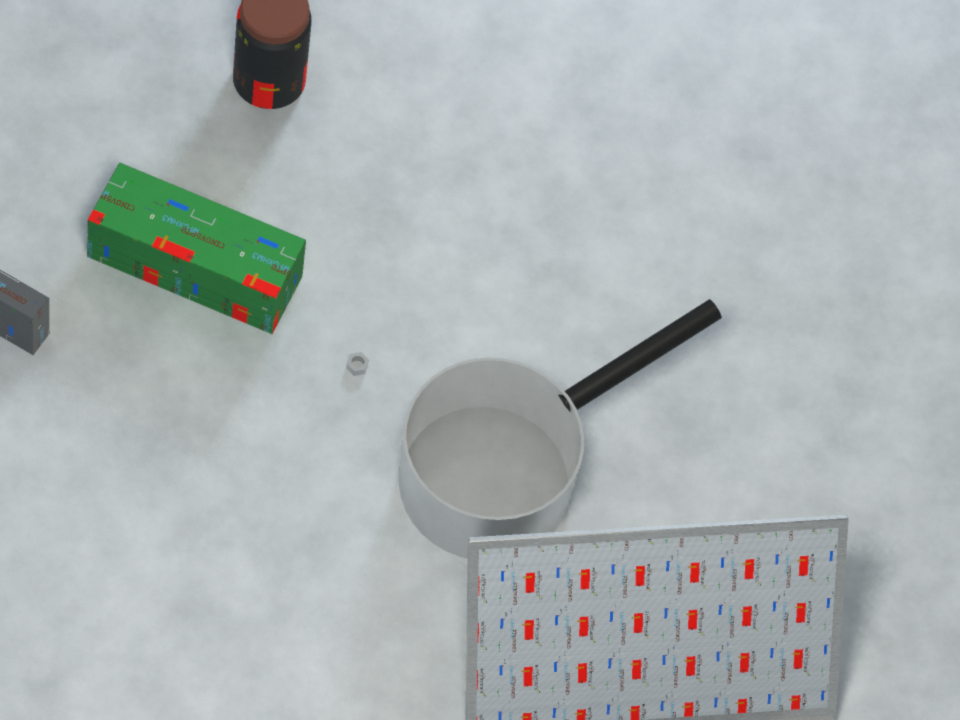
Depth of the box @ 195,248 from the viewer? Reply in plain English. The z-distance from the camera to the box @ 195,248 is 4.04 m.
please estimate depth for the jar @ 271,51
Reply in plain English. The camera depth at the jar @ 271,51 is 4.10 m.
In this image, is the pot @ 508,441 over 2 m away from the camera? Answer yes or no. Yes
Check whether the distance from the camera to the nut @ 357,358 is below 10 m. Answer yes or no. Yes
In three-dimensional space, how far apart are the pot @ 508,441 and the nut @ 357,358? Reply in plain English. The nut @ 357,358 lies at a distance from the pot @ 508,441 of about 0.17 m.
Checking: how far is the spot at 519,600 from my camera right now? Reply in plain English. Seen from the camera, the spot at 519,600 lies at a depth of 3.83 m.
